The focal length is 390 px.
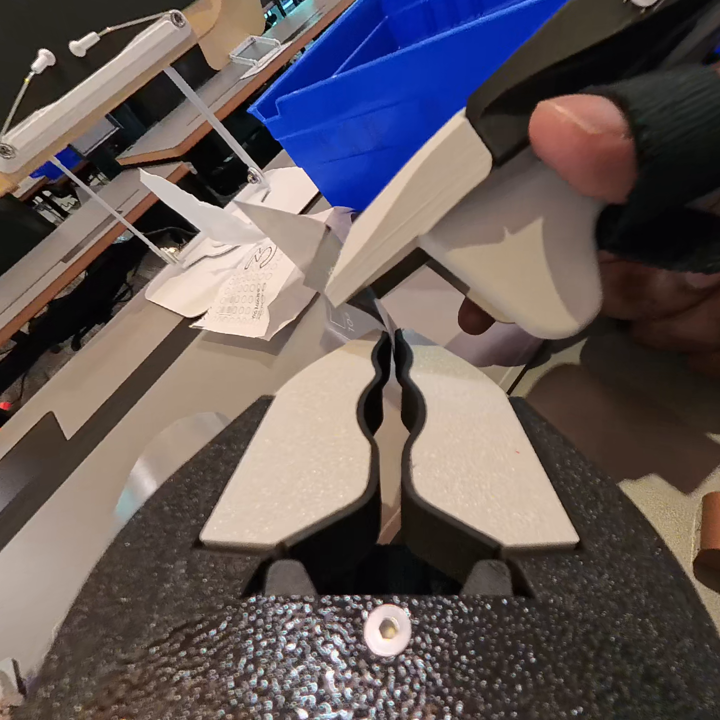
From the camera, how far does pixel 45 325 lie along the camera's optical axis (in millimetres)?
1457

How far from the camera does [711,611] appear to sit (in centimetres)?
10.2

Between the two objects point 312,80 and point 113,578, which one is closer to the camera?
point 113,578

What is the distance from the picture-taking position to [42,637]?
0.761ft

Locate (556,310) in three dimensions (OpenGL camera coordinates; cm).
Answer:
(5.0, 1.2, -9.4)

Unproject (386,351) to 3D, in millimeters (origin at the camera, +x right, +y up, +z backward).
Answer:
(9, 2, -119)

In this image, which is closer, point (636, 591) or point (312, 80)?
point (636, 591)

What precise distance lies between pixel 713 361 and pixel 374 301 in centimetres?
11.8

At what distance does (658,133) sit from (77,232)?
1976 mm

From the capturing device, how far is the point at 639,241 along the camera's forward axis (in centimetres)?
9.2

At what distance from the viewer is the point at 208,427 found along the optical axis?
0.22 meters

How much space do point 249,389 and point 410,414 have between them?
194 millimetres

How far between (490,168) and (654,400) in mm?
119

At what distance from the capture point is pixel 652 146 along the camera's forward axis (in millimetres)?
73

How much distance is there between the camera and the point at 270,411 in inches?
3.62

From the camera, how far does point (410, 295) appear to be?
0.807 ft

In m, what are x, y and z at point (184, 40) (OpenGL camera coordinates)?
(-0.164, 0.304, -0.392)

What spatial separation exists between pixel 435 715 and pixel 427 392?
0.06 m

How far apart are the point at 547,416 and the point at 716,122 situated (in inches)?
4.47

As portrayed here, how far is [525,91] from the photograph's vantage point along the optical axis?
0.261ft
